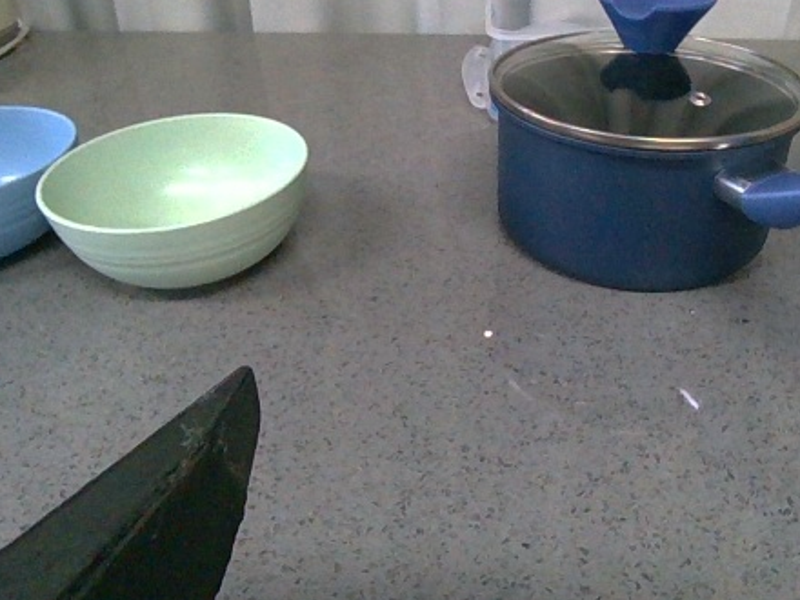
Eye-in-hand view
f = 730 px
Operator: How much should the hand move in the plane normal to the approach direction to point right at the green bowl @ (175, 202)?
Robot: Left: 0.193 m / down: 0.137 m.
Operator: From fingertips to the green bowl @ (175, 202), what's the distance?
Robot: 0.388 m.
